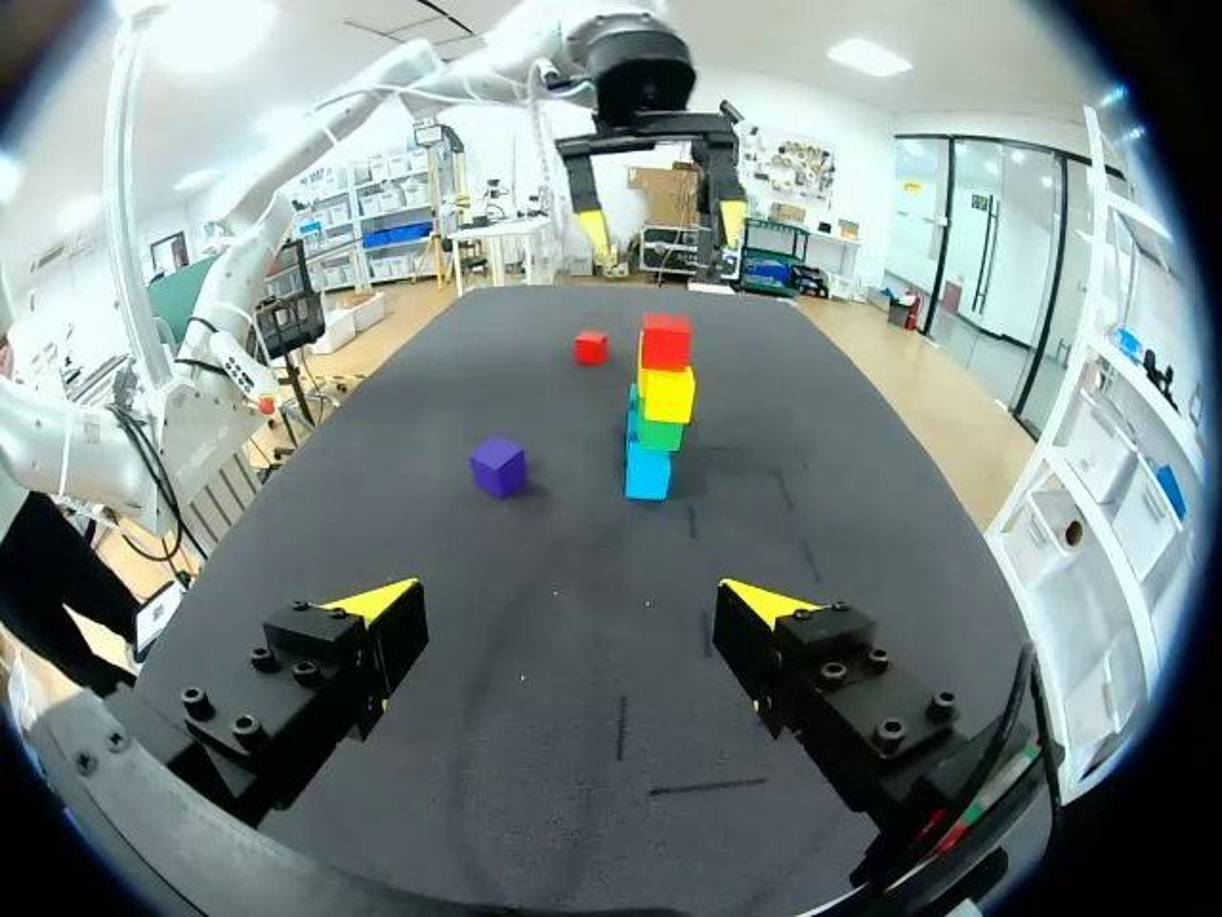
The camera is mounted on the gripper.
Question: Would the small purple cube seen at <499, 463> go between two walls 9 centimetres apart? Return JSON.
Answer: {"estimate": true}

